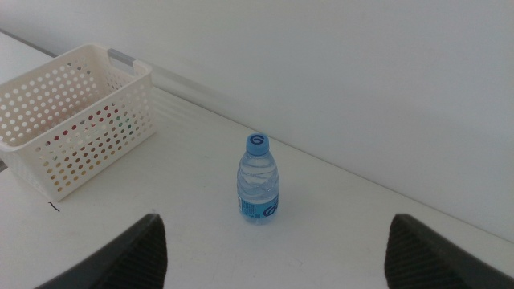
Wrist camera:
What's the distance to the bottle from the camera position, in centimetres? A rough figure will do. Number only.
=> 50
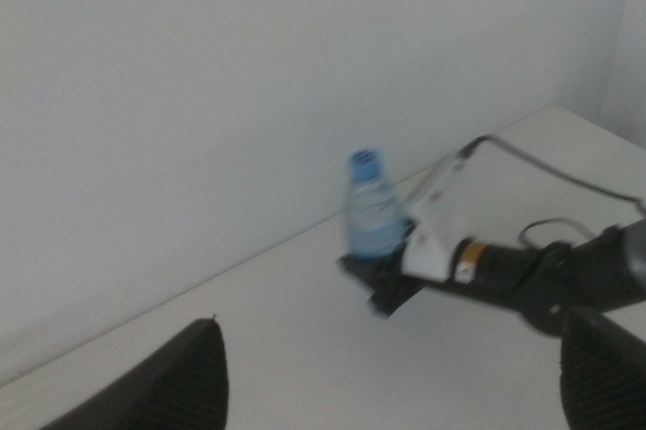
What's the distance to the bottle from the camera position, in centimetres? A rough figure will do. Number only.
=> 52
